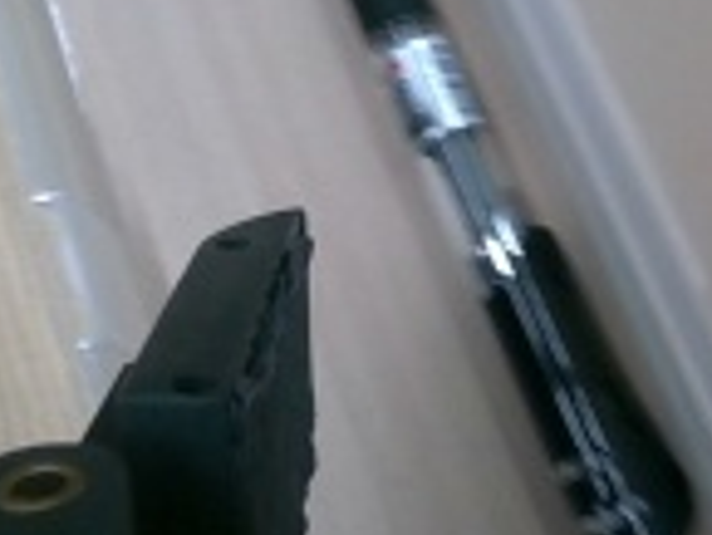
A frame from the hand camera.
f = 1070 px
Q1. What is the distance between the camera and the spot at <164, 149>? Roughly is fine.
A1. ~167 millimeters

Q2. Checking: how far is the spot at <90, 262> from my camera right now? Roughly is fine.
A2. ~165 millimeters

Q3. hey which is further back, the spot at <159, 468> or the spot at <316, 257>
A3. the spot at <316, 257>

